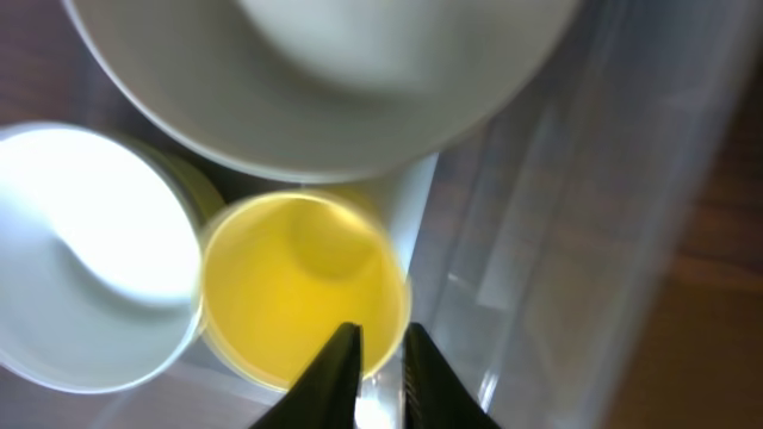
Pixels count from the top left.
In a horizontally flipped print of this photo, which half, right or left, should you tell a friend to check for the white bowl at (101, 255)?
right
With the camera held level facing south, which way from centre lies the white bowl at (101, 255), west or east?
east
